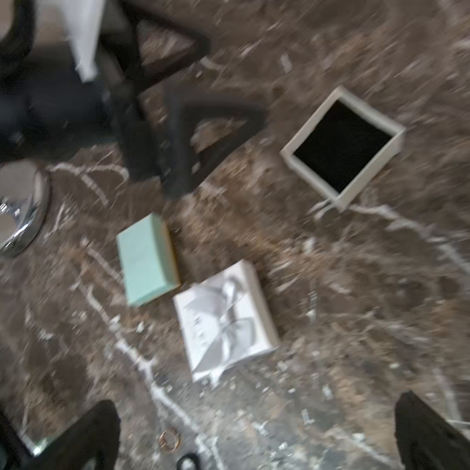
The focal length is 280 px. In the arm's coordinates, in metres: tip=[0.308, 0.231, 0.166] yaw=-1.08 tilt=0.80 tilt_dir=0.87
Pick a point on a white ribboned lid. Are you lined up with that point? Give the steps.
White ribboned lid: at (224, 321)
Going straight down, the gripper lands at: (325, 365)
Error right in the picture ≈ -0.075 m
Error up in the picture ≈ 0.033 m
Picture right, in the arm's axes = (cos(yaw), sin(yaw)) = (cos(-1.08), sin(-1.08)) = (0.471, -0.882)
Picture up, in the arm's axes = (-sin(yaw), cos(yaw)) = (0.882, 0.471)
Move = error right × picture right + error up × picture up = -0.075 × (0.471, -0.882) + 0.033 × (0.882, 0.471) = (-0.006, 0.082) m
Goal = tip + move = (0.308, 0.231) + (-0.006, 0.082) = (0.302, 0.313) m
Distance to move = √((-0.006)² + 0.082²) = 0.082 m
Lined up (within 0.02 m)? 0.082 ≥ 0.02, so no
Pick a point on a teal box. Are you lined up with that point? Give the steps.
Teal box: at (147, 261)
Going straight down, the gripper lands at: (325, 365)
Error right in the picture ≈ -0.173 m
Error up in the picture ≈ 0.091 m
Picture right, in the arm's axes = (cos(yaw), sin(yaw)) = (cos(-1.08), sin(-1.08)) = (0.471, -0.882)
Picture up, in the arm's axes = (-sin(yaw), cos(yaw)) = (0.882, 0.471)
Move = error right × picture right + error up × picture up = -0.173 × (0.471, -0.882) + 0.091 × (0.882, 0.471) = (-0.001, 0.195) m
Goal = tip + move = (0.308, 0.231) + (-0.001, 0.195) = (0.307, 0.426) m
Distance to move = √((-0.001)² + 0.195²) = 0.195 m
Lined up (within 0.02 m)? 0.195 ≥ 0.02, so no
